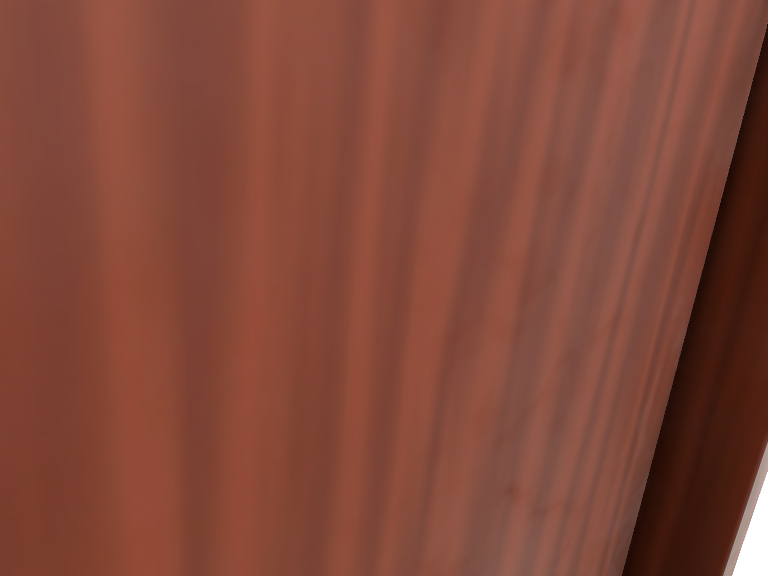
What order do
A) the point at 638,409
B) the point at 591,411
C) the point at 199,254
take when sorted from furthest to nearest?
1. the point at 638,409
2. the point at 591,411
3. the point at 199,254

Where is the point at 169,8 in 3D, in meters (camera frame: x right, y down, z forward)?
(-0.038, -0.049, 0.124)

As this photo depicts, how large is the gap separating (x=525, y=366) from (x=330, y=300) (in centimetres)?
10.3

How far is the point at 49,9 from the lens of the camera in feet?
0.364

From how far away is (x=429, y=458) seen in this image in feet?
0.748

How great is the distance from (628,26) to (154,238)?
168mm

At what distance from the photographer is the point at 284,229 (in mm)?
157

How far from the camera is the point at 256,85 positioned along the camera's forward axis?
0.140 meters

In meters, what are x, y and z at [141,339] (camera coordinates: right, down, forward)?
(-0.049, 0.010, 0.142)

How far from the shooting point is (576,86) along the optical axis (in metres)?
0.216

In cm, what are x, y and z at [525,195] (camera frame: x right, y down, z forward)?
(4.4, -2.9, 21.6)

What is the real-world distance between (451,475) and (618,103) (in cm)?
13.8

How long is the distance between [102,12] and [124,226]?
0.123 ft

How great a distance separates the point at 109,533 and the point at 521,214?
0.144 metres

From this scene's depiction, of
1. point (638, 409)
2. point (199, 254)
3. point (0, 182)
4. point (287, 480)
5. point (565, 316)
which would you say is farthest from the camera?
point (638, 409)

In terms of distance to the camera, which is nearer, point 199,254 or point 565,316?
point 199,254

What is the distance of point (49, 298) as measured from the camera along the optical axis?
0.414 feet

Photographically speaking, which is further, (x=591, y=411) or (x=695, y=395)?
(x=695, y=395)

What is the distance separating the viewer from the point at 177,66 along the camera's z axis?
0.128 metres

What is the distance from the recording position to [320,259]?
0.167 m

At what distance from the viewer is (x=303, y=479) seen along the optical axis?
189mm

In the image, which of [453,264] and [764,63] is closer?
[453,264]

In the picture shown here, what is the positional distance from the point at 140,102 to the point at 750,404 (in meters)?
0.321
